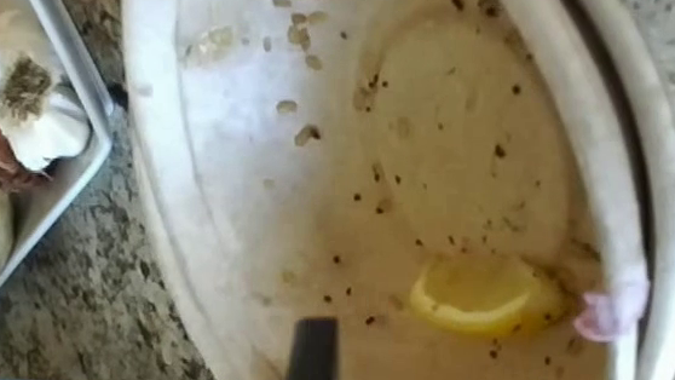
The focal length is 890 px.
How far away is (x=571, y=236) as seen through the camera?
243 mm

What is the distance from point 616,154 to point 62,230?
0.411 meters

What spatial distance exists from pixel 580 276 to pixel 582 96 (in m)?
0.102

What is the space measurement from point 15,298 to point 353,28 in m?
0.379

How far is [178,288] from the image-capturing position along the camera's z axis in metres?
0.325

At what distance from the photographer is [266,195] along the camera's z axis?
1.060ft

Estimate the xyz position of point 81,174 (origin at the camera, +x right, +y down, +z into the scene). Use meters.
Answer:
(-0.115, -0.006, 0.414)

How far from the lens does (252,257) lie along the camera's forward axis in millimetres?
322

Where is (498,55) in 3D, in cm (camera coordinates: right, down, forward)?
(4.4, -3.6, 24.5)

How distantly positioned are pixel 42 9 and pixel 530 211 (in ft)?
0.830

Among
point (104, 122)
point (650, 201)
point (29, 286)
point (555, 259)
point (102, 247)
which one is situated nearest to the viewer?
point (650, 201)

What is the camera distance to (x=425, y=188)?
287mm

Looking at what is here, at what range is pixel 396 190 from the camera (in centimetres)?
29.9

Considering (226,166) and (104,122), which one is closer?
(226,166)

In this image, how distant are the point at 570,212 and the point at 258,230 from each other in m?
0.124

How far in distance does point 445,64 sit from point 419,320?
93 mm

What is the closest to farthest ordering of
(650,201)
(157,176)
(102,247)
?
(650,201)
(157,176)
(102,247)

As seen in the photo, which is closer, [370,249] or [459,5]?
[459,5]

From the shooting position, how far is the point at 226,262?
1.056ft

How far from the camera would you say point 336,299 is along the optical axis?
318 mm

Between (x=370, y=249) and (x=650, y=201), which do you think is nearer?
(x=650, y=201)

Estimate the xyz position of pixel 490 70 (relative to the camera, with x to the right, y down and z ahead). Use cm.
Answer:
(4.3, -3.3, 24.9)

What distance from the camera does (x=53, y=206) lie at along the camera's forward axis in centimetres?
44.0
